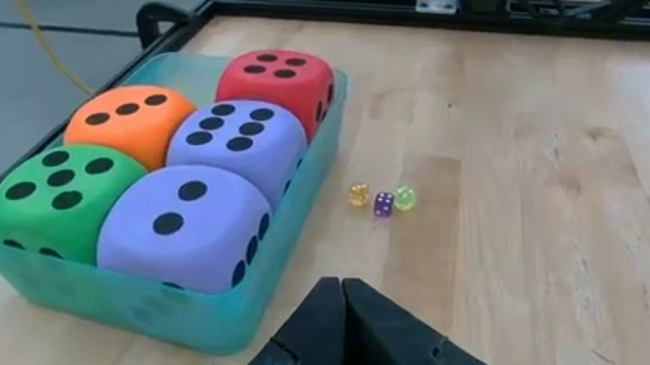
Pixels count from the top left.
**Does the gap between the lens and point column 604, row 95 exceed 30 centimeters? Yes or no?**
Yes

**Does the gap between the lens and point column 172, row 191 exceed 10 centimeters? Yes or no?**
Yes

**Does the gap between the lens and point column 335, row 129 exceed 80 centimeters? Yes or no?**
No

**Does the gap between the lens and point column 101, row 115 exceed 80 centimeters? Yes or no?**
No

